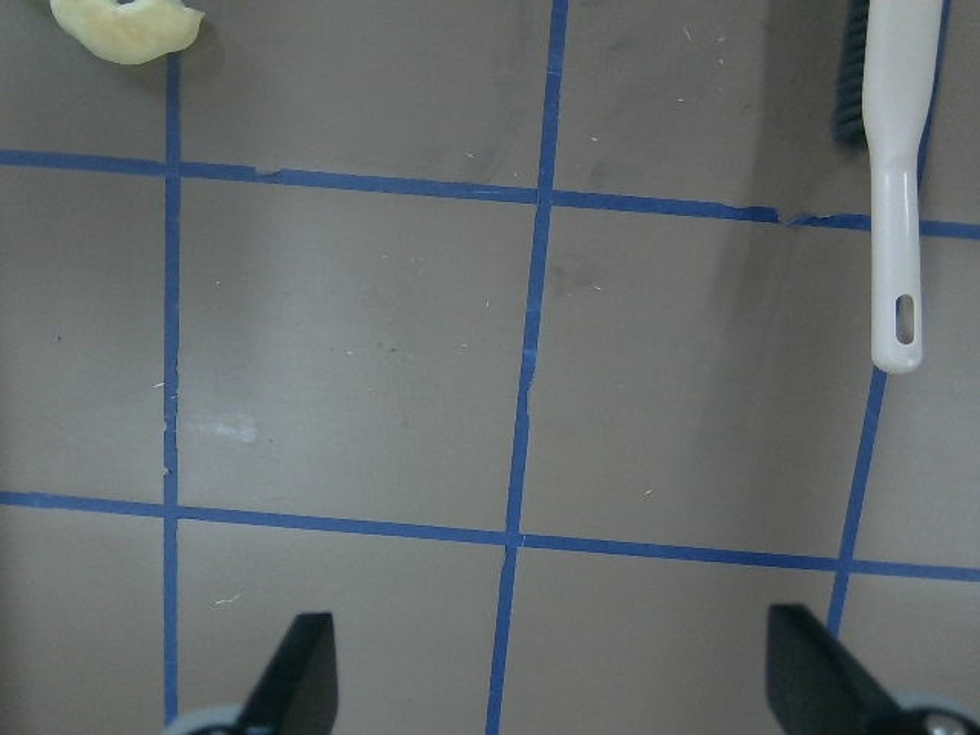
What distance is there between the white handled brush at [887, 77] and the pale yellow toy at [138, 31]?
436 mm
